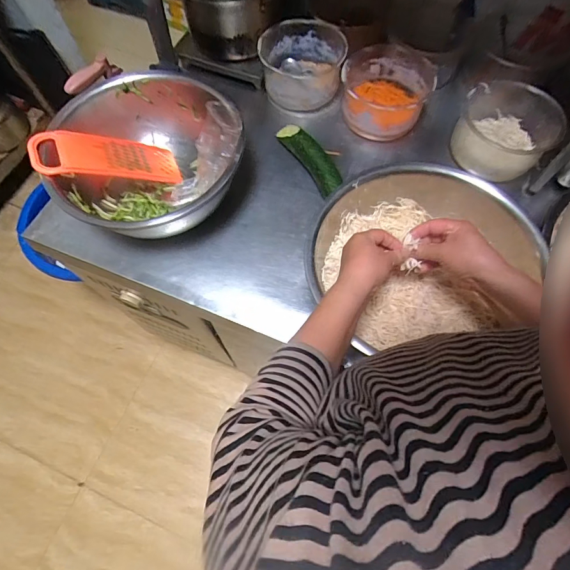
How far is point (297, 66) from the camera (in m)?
0.738
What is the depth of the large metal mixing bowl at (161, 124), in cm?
66.5
